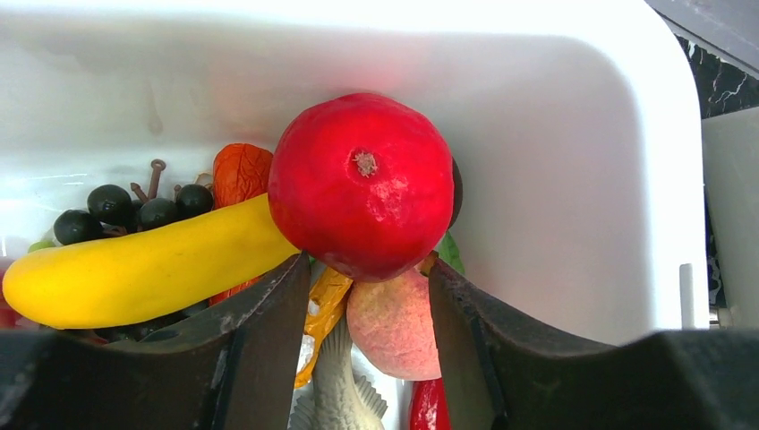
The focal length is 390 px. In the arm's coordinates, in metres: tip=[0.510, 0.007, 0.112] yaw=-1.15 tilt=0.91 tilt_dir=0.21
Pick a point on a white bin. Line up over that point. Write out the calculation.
White bin: at (549, 82)
Going straight down, the gripper lands at: (367, 267)
Error right in the image ≈ 0.057 m
Error up in the image ≈ 0.066 m
Image right, in the arm's axes = (cos(yaw), sin(yaw)) = (cos(-1.15), sin(-1.15)) = (0.408, -0.913)
Image up, in the arm's axes = (-sin(yaw), cos(yaw)) = (0.913, 0.408)
Move = error right × image right + error up × image up = 0.057 × (0.408, -0.913) + 0.066 × (0.913, 0.408) = (0.084, -0.025) m
Goal = tip + move = (0.510, 0.007) + (0.084, -0.025) = (0.594, -0.018) m
Length of the move = √(0.084² + (-0.025)²) = 0.088 m
Lined up before moving (within 0.02 m)? 0.088 ≥ 0.02, so no
